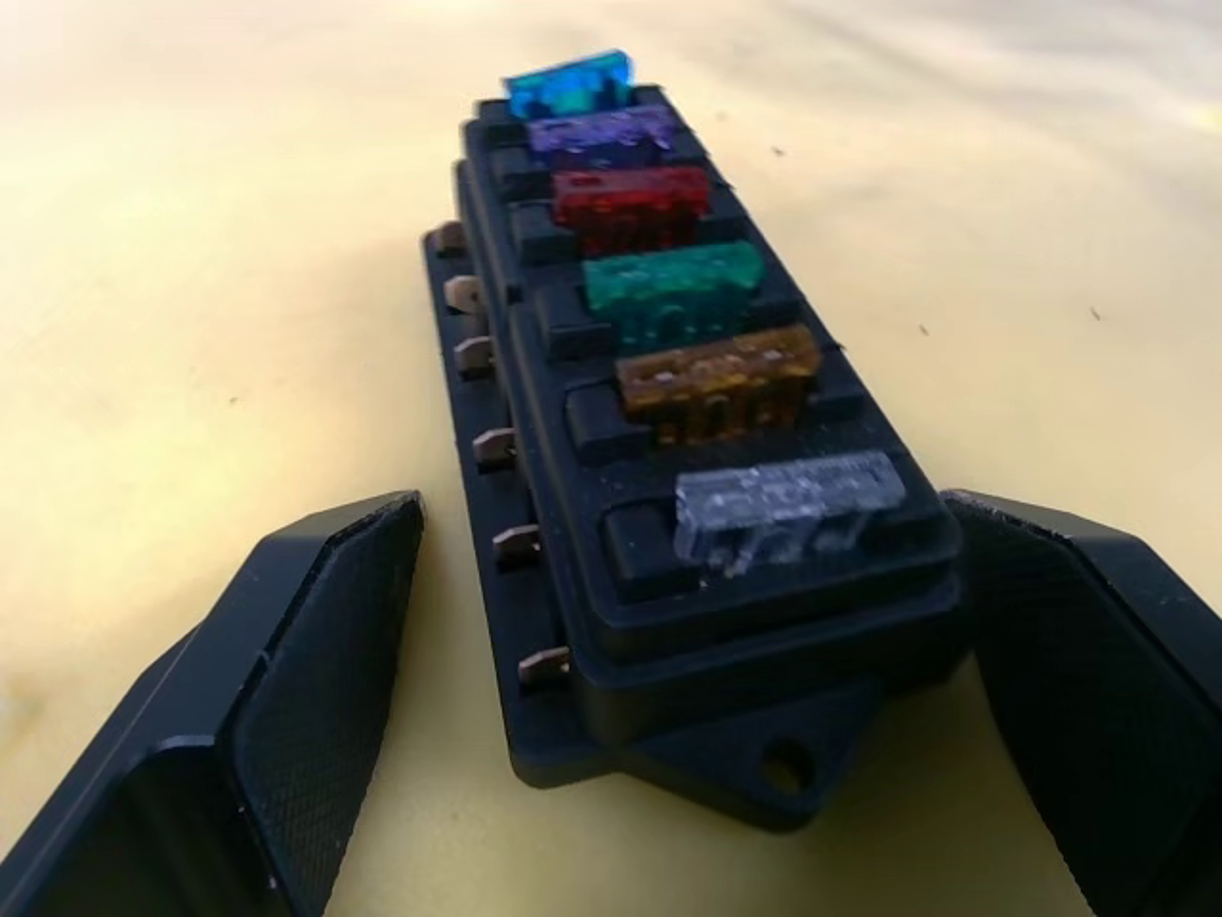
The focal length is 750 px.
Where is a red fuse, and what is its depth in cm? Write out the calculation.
Position in the image: (625, 211)
Opposite edges: (554, 216), (708, 207)
Size in the image = √((708 − 554)² + (216 − 207)²) = 154 px
True size ≈ 2.1 cm
Depth = focal length × true size / size in the image = 750 × 2.1 / 154 = 10.2 cm
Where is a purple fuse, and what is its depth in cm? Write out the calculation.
Position in the image: (625, 138)
Opposite edges: (535, 151), (673, 132)
Size in the image = √((673 − 535)² + (151 − 132)²) = 139 px
True size ≈ 2.0 cm
Depth = focal length × true size / size in the image = 750 × 2.0 / 139 = 10.8 cm
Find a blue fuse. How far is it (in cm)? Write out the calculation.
Position in the image: (592, 85)
Opposite edges: (509, 106), (630, 75)
Size in the image = √((630 − 509)² + (106 − 75)²) = 125 px
True size ≈ 2.0 cm
Depth = focal length × true size / size in the image = 750 × 2.0 / 125 = 12.0 cm
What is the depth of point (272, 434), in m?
0.118
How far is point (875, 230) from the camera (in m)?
0.152
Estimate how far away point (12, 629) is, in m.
0.097
